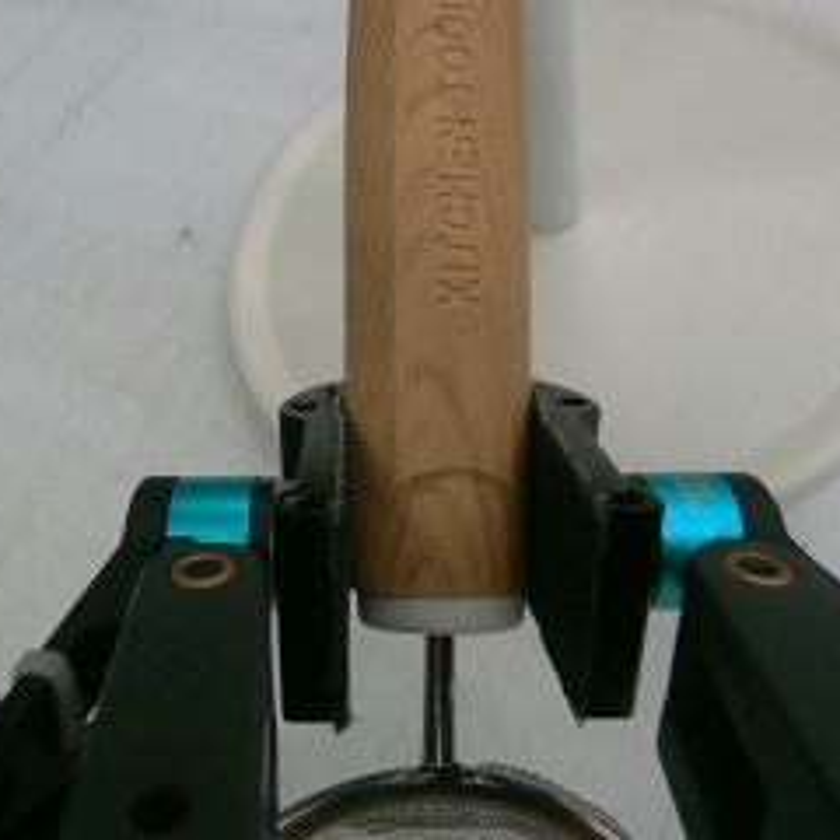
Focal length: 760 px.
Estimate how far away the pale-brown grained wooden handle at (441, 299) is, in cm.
10.2
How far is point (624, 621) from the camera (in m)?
0.078
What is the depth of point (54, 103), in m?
0.360
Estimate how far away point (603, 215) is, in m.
0.219
